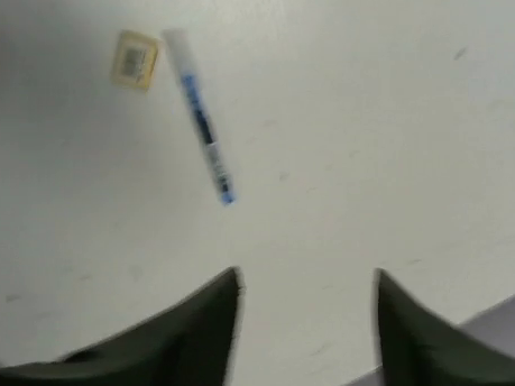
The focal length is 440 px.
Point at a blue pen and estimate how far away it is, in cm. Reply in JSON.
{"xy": [175, 37], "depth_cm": 29.9}
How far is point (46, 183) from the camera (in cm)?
31.8
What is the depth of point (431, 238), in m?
0.51
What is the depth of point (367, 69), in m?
0.36
